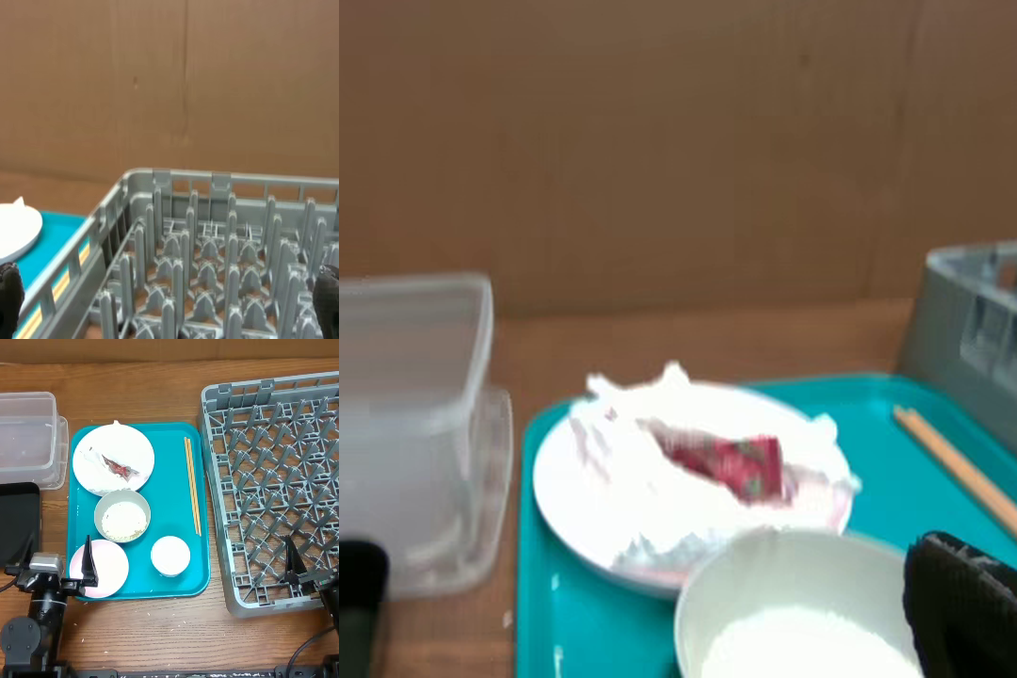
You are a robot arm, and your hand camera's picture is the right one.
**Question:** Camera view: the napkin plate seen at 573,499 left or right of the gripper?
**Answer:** left

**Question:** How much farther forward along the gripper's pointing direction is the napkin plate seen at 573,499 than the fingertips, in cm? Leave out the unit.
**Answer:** 21.2

